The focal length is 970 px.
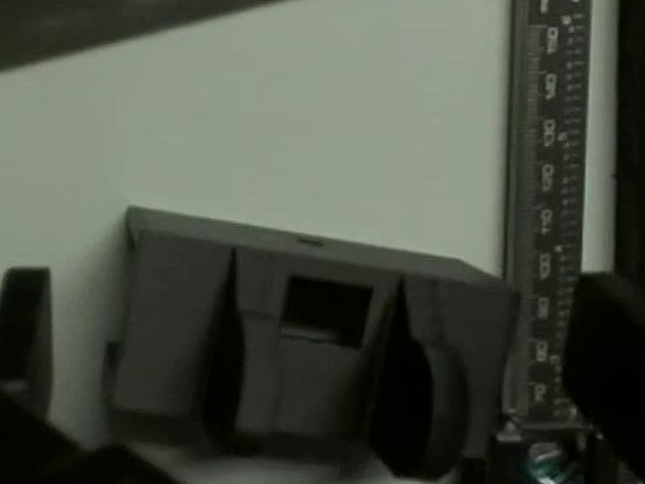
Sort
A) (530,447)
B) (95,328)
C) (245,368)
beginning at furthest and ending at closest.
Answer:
(530,447) > (95,328) > (245,368)

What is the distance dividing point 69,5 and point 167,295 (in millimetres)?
64

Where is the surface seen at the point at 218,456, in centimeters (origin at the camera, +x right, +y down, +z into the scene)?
(-2.4, 4.9, 22.6)

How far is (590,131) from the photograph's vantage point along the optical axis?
232 millimetres

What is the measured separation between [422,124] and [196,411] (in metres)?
0.081

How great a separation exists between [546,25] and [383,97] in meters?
0.038

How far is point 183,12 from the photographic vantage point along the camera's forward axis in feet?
0.664

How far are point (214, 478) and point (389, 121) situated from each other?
91 mm

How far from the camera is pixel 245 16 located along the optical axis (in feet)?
0.676

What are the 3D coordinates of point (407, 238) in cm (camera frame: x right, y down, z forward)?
(1.8, -0.1, 22.7)

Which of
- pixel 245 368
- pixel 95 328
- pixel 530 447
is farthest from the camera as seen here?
pixel 530 447

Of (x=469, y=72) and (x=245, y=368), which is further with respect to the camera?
(x=469, y=72)

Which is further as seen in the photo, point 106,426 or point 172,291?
point 106,426

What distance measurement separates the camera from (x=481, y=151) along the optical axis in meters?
0.227

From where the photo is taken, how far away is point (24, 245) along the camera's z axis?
0.670 ft

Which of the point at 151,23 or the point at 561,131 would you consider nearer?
the point at 151,23

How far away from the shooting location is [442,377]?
0.191 metres

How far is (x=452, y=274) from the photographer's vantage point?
0.683 ft

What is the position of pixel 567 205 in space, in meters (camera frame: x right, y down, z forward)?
(0.053, -0.009, 0.231)

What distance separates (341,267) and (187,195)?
0.132ft

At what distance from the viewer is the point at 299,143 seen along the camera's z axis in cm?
21.6

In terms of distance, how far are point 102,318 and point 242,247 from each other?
44 mm

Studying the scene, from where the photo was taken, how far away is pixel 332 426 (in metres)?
0.202
